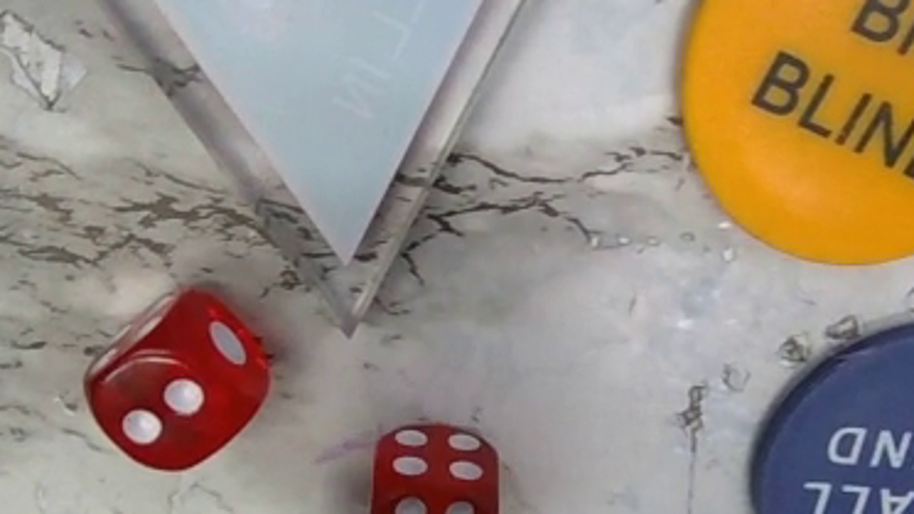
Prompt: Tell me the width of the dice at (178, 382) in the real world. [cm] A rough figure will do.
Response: The dice at (178, 382) has a width of 2 centimeters.

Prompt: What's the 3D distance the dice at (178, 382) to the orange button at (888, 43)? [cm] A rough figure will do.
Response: The actual distance between the dice at (178, 382) and the orange button at (888, 43) is close to 10 centimeters.

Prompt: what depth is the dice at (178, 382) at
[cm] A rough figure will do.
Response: Measured from the camera, the dice at (178, 382) is 13 centimeters away.

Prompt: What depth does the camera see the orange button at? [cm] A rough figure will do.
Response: The depth of the orange button is 13 centimeters.

